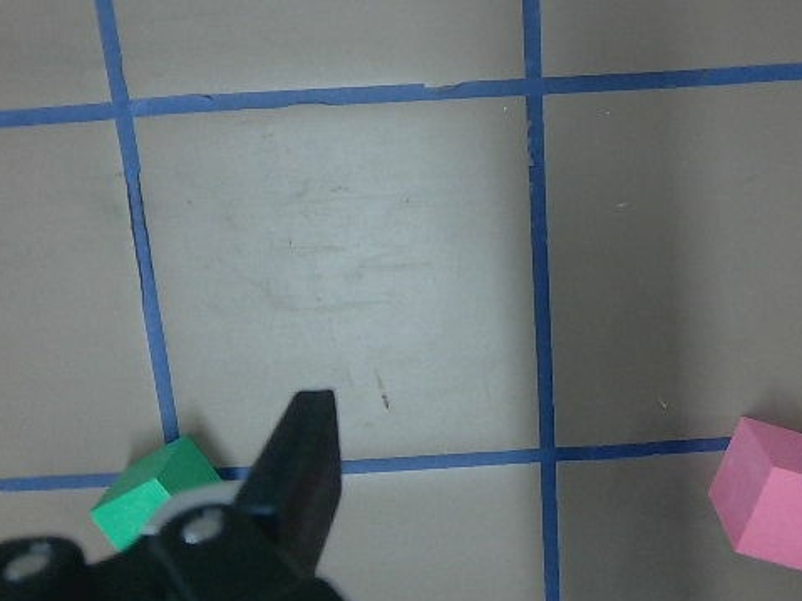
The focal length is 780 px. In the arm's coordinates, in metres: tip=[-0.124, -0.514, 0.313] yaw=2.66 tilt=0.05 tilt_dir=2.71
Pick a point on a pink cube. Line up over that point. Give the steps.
Pink cube: at (772, 519)
Where the gripper would land: (522, 170)
Gap right in the image ≈ 0.141 m
Gap up in the image ≈ -0.201 m
Image right, in the arm's axes = (cos(yaw), sin(yaw)) = (cos(2.66), sin(2.66)) = (-0.886, 0.463)
Image up, in the arm's axes = (-sin(yaw), cos(yaw)) = (-0.463, -0.886)
Move = gap right · image right + gap up · image up = 0.141 · (-0.886, 0.463) + (-0.201) · (-0.463, -0.886) = (-0.032, 0.243) m
New position = tip + move = (-0.124, -0.514) + (-0.032, 0.243) = (-0.156, -0.271) m
Distance to move = √((-0.032)² + 0.243²) = 0.245 m
Lined up before the move (within 0.02 m)? 0.245 ≥ 0.02, so no
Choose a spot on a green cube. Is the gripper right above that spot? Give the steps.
Green cube: at (176, 469)
Where the gripper would land: (522, 170)
Gap right in the image ≈ -0.213 m
Gap up in the image ≈ -0.176 m
Image right, in the arm's axes = (cos(yaw), sin(yaw)) = (cos(2.66), sin(2.66)) = (-0.886, 0.463)
Image up, in the arm's axes = (-sin(yaw), cos(yaw)) = (-0.463, -0.886)
Move = gap right · image right + gap up · image up = -0.213 · (-0.886, 0.463) + (-0.176) · (-0.463, -0.886) = (0.270, 0.057) m
New position = tip + move = (-0.124, -0.514) + (0.270, 0.057) = (0.146, -0.457) m
Distance to move = √(0.270² + 0.057²) = 0.276 m
Lined up (within 0.02 m)? 0.276 ≥ 0.02, so no
